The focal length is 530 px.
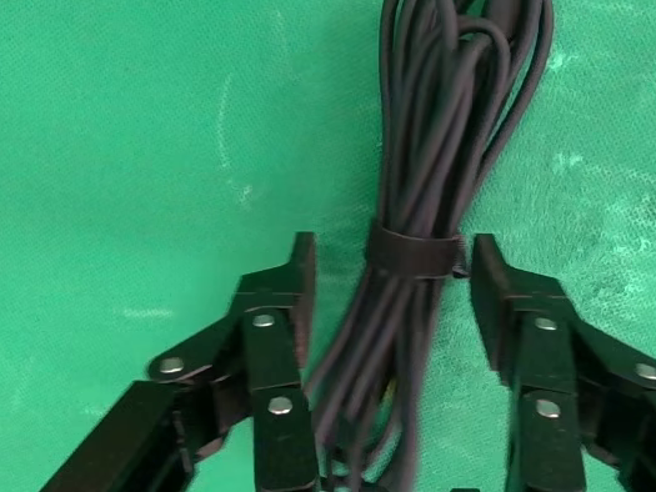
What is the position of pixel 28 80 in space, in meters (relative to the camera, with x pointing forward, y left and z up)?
(0.151, 0.081, 0.045)

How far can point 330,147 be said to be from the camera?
0.481ft

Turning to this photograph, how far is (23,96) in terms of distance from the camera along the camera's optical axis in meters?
0.152

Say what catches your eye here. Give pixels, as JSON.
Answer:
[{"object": "data cable", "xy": [429, 171]}]

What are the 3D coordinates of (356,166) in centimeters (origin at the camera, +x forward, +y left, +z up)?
(14.8, -0.8, 2.2)

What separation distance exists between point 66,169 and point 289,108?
0.222 feet

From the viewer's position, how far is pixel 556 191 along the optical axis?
146mm

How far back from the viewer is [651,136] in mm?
136

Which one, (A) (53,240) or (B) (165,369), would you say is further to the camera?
(A) (53,240)

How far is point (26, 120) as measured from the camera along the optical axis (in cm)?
15.5

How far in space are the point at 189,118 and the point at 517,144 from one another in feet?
0.296

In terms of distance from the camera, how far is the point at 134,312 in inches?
6.78

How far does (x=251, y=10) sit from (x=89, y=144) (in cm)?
6.0

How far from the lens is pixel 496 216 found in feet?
0.494

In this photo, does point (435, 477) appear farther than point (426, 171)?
Yes

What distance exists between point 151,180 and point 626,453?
0.134 meters

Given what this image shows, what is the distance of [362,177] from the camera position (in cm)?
14.9
